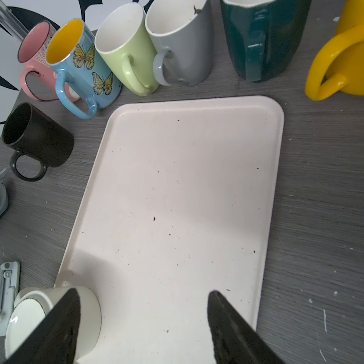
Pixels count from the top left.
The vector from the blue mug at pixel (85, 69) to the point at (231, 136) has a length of 24.7 centimetres.
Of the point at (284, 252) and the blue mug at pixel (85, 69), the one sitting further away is the blue mug at pixel (85, 69).
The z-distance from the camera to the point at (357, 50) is 21.7 centimetres.
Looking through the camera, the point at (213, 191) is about 27.4 centimetres away.
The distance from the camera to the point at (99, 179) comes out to 33.4 centimetres.
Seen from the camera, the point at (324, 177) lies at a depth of 24.9 centimetres.
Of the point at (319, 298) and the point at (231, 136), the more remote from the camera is the point at (231, 136).
